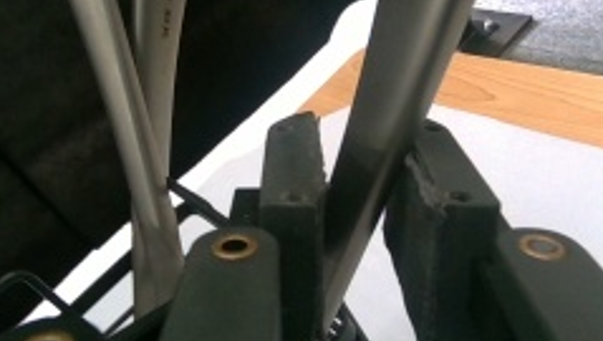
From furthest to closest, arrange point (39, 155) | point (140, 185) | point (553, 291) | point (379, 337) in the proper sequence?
point (39, 155)
point (379, 337)
point (140, 185)
point (553, 291)

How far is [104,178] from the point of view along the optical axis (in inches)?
43.50

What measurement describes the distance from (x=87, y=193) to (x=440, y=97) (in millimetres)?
882

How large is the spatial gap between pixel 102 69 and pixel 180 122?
1.04 meters

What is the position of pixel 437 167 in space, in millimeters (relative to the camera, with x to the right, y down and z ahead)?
(20, 0, 82)

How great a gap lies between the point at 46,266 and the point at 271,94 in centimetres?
60.8

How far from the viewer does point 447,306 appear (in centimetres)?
7.9

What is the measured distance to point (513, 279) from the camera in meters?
0.07

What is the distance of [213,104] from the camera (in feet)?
3.96

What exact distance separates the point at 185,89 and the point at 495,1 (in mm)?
958

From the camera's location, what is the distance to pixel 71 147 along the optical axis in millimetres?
1041

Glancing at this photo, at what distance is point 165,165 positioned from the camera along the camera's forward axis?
0.16 metres

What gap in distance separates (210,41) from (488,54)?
705 mm

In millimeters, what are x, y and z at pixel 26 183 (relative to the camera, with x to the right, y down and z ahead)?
(-508, 22, 1018)

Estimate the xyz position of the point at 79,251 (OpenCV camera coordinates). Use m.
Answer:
(-0.453, 0.163, 1.135)

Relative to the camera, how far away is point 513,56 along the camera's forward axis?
1358 millimetres

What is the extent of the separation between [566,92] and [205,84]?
0.92 meters

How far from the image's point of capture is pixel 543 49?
1335mm

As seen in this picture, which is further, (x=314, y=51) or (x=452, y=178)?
(x=314, y=51)

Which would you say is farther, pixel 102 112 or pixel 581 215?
pixel 102 112

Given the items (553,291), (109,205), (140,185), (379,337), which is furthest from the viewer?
(109,205)

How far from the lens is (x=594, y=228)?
0.26 meters

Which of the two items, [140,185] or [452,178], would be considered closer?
[452,178]
